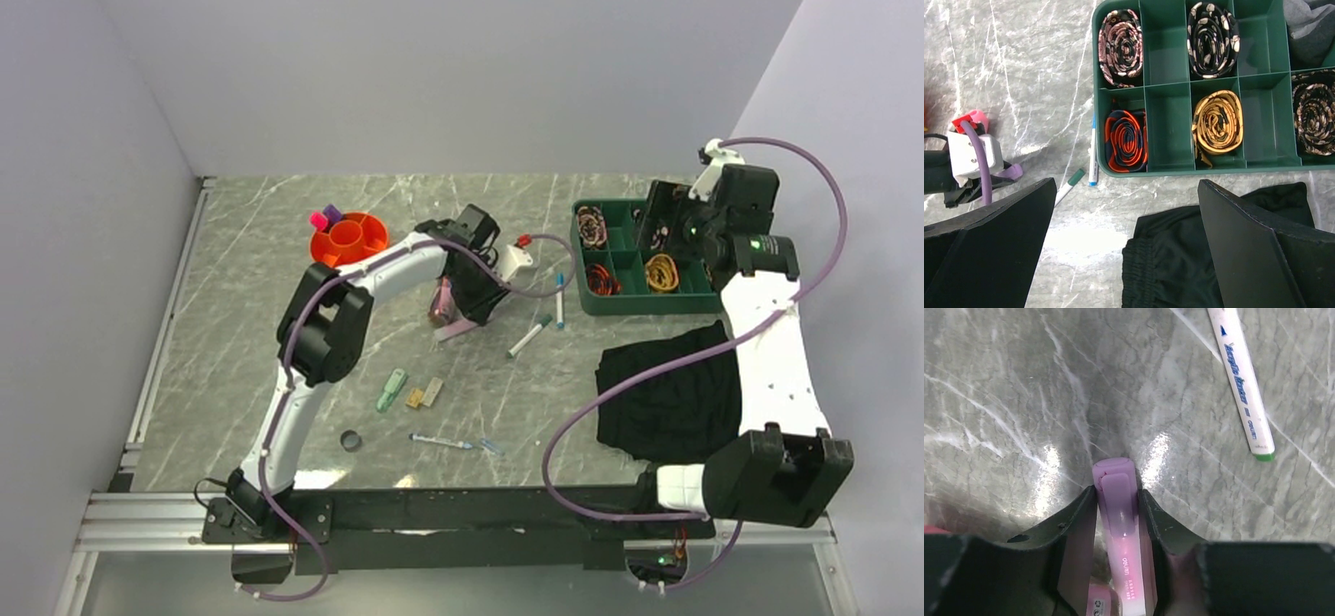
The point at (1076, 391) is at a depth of 131 mm.
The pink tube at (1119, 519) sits 142 mm from the camera.
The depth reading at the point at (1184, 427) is 146 mm.
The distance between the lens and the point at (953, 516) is 147 mm.
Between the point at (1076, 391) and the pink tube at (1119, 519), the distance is 74 mm.
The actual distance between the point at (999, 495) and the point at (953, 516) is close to 31 mm.
